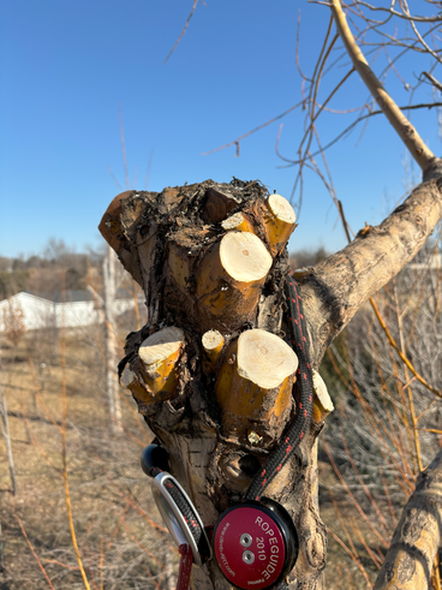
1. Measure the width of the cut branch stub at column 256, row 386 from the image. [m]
0.052
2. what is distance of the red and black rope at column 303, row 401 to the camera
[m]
0.349
